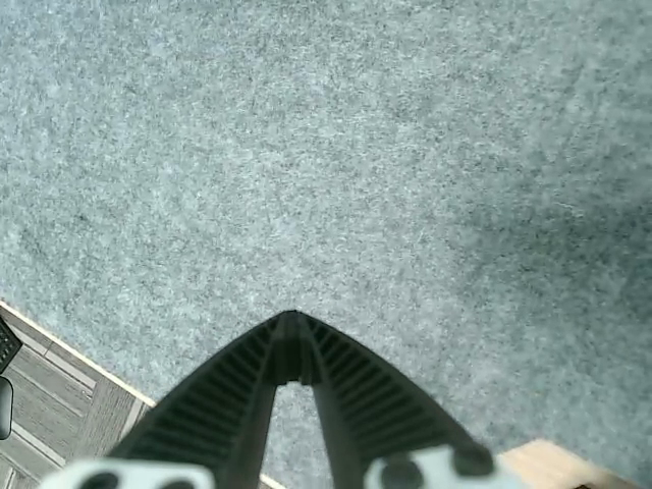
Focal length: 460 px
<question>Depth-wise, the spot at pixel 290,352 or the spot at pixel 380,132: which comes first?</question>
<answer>spot at pixel 290,352</answer>
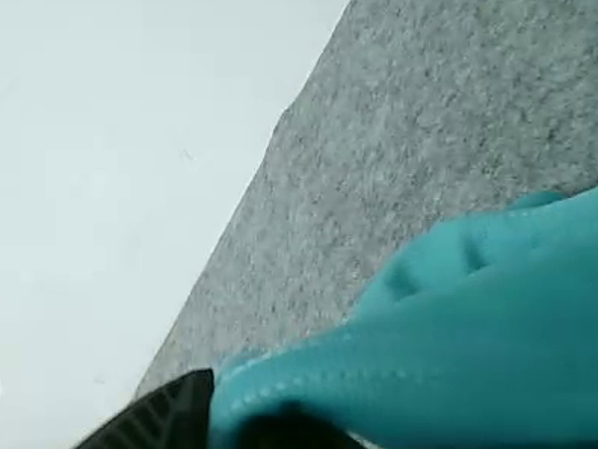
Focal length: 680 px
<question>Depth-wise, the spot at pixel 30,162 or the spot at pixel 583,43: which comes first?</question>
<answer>spot at pixel 583,43</answer>
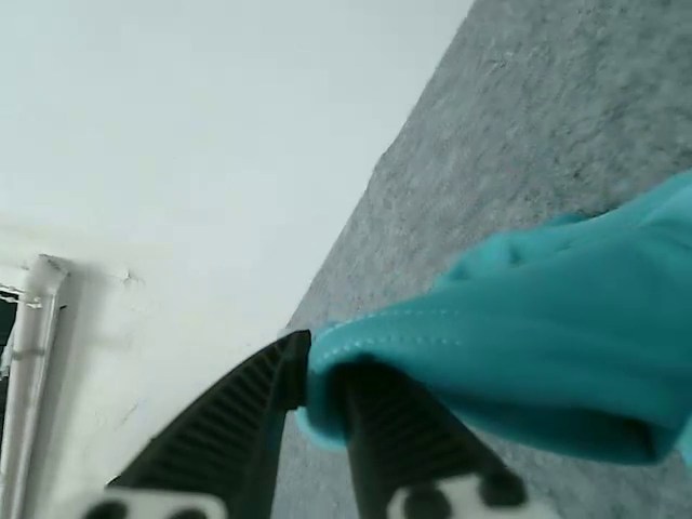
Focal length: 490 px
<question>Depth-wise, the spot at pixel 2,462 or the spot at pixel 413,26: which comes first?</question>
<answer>spot at pixel 413,26</answer>
